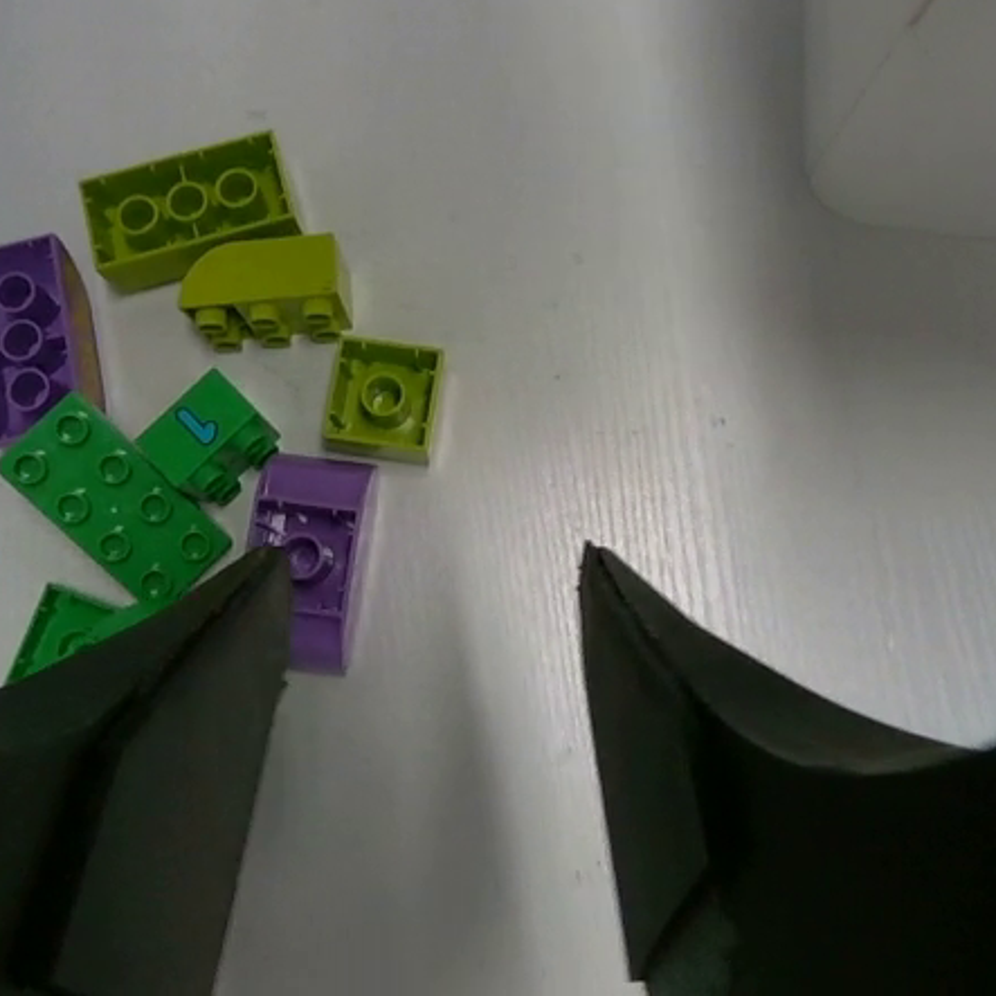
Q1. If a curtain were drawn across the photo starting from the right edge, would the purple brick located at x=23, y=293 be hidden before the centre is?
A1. no

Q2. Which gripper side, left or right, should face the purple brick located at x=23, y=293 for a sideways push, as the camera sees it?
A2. left

